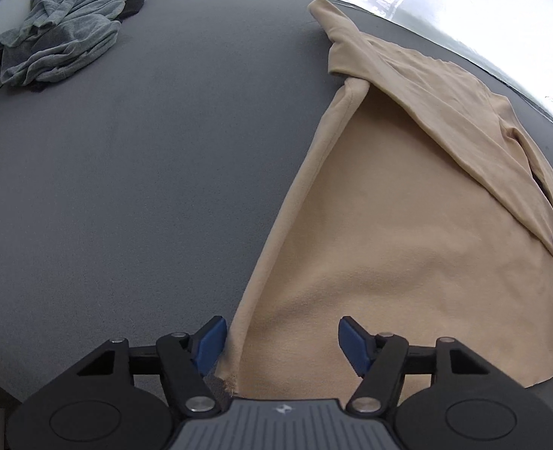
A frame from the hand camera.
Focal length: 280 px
Depth check: is the surface at (x=160, y=151) in front of the surface at (x=319, y=93) from the camera's point of view?

yes

What's the as-the-crow-flies distance from the surface at (x=486, y=264) to the dark grey tabletop located at (x=133, y=188)?

30.9 cm

Please report the distance between the lens and the dark grey tabletop located at (x=133, y=188).

20.4 cm

Which is the closer of the two, the surface at (x=138, y=380) or the surface at (x=486, y=264)?

the surface at (x=138, y=380)

